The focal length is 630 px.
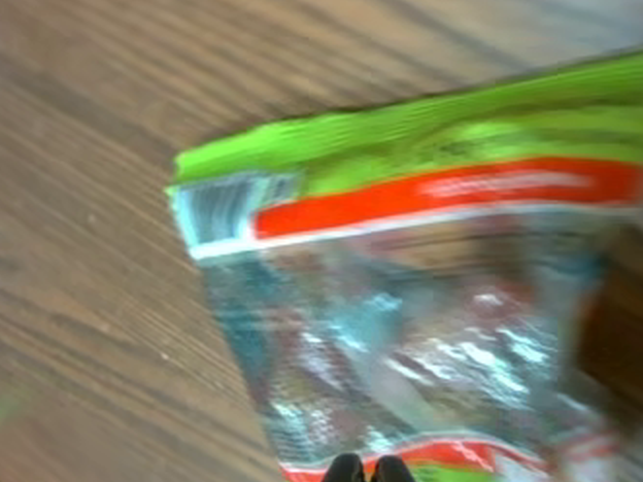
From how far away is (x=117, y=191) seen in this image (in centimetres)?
22.8

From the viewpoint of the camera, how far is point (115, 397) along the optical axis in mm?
283

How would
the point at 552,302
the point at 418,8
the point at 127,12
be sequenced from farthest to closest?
1. the point at 127,12
2. the point at 418,8
3. the point at 552,302

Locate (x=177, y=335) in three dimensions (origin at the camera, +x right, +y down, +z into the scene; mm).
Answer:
(-54, 36, 242)

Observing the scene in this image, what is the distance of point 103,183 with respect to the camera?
231 mm

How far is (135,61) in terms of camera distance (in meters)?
0.200

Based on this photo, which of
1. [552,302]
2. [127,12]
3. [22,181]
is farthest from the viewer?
[22,181]

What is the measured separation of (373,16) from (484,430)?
0.101m

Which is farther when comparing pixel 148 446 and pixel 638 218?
pixel 148 446

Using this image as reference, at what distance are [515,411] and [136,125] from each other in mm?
148

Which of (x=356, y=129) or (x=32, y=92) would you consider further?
(x=32, y=92)

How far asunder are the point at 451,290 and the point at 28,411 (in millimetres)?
280

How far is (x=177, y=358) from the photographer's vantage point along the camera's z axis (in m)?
0.248

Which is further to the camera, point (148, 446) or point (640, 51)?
point (148, 446)

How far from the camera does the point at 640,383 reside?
0.498 feet

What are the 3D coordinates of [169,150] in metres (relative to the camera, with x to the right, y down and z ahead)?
(-0.048, -0.029, 0.207)

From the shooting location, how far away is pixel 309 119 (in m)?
0.174

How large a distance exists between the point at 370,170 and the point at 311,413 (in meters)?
0.071

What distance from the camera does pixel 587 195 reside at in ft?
0.370

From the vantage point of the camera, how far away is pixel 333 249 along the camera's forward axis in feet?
0.461

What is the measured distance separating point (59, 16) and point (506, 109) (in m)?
0.150

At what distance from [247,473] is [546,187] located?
0.188 metres

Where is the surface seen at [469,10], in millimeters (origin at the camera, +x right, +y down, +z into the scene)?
(33, -52, 141)
